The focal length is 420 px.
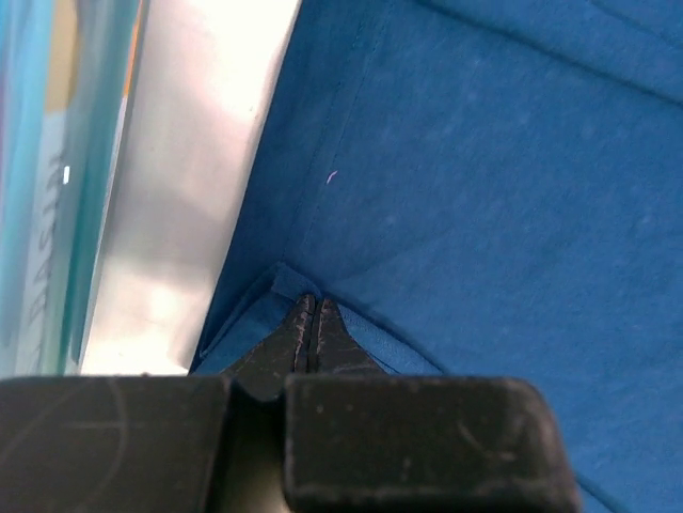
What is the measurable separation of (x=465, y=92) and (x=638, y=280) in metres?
0.101

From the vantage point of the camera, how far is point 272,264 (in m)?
0.159

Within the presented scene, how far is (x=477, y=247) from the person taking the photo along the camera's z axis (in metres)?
0.156

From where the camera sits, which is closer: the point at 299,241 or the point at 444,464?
the point at 444,464

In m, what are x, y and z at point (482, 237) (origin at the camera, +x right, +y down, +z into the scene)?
(0.055, -0.008, 0.154)

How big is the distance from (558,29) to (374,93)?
0.057 meters

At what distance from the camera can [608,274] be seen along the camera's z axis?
0.522ft

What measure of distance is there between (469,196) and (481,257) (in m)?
0.025

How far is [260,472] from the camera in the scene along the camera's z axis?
57mm

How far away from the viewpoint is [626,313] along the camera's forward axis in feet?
0.545

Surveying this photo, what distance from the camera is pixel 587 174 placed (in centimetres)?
14.5

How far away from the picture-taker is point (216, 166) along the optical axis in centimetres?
14.3

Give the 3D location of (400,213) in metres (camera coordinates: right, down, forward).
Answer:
(0.024, -0.017, 0.150)

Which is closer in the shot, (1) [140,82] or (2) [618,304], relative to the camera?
(1) [140,82]

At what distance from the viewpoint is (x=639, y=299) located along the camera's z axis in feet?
0.537

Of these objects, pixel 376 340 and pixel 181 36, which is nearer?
pixel 181 36

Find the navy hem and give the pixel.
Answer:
(361,336)

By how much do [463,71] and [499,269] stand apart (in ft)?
0.238
